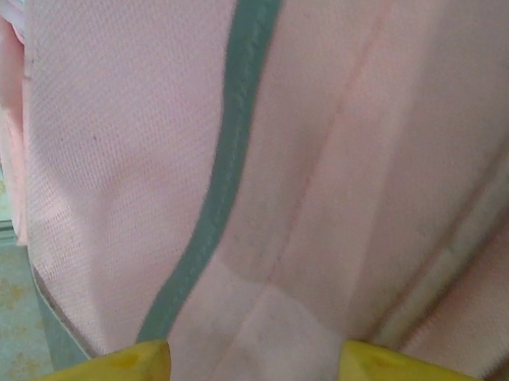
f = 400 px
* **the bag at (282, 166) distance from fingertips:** 47mm
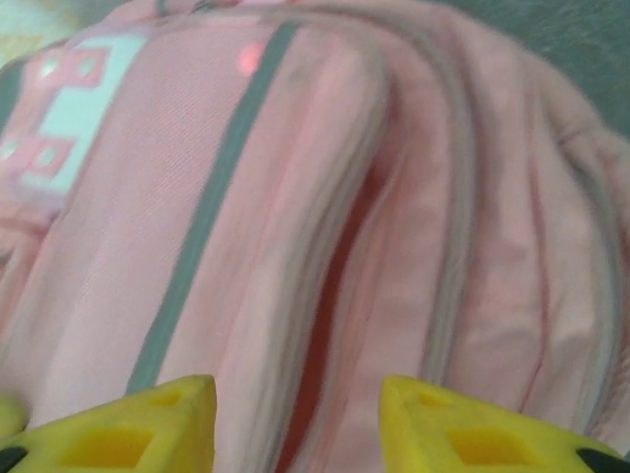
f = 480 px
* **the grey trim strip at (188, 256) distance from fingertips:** 106mm
